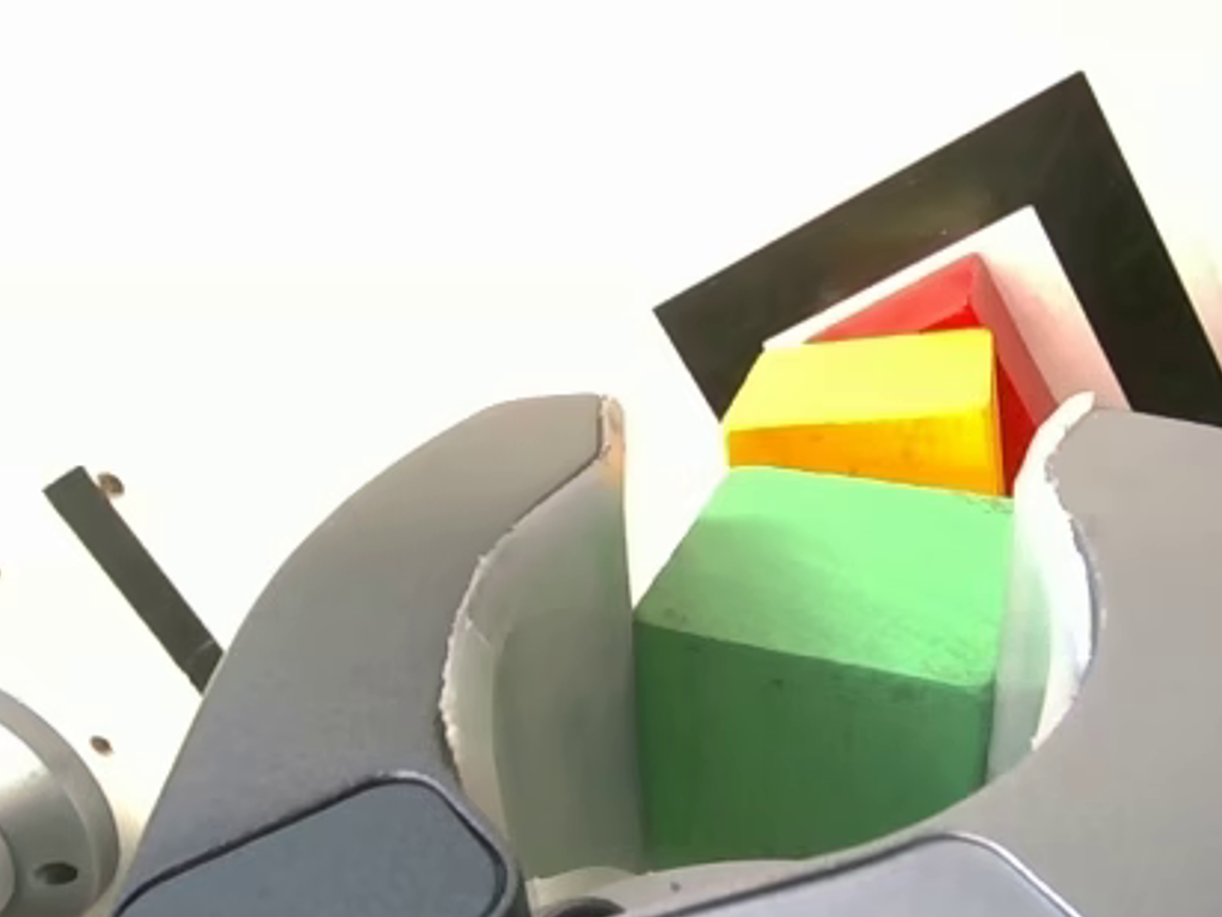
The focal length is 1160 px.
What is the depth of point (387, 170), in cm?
26.1
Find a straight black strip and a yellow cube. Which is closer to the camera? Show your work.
Straight black strip: pixel (78, 497), depth ≈ 33.0 cm
Yellow cube: pixel (894, 408), depth ≈ 16.9 cm
Comparison: 16.9 < 33.0
Answer: yellow cube
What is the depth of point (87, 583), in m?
0.344
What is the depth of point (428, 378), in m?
0.280
